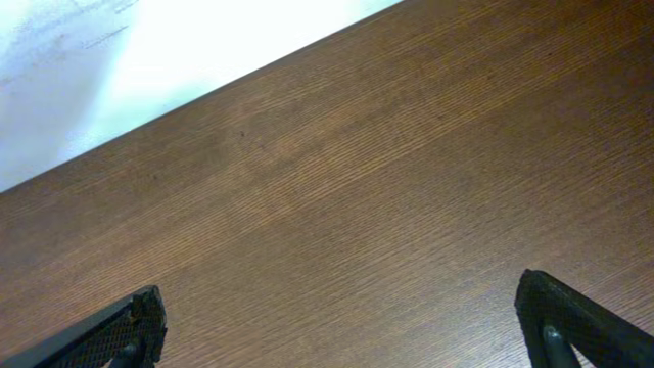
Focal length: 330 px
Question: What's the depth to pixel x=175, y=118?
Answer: 33.6 cm

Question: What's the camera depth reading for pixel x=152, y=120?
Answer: 33.7 cm

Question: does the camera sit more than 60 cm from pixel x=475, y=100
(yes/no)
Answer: No

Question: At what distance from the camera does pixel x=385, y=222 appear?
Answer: 30.5 cm

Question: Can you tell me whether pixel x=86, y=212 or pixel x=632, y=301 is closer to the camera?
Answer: Pixel x=632, y=301

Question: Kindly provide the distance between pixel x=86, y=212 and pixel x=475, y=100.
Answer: 39.6 cm

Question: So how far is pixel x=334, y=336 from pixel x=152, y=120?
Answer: 27.5 cm

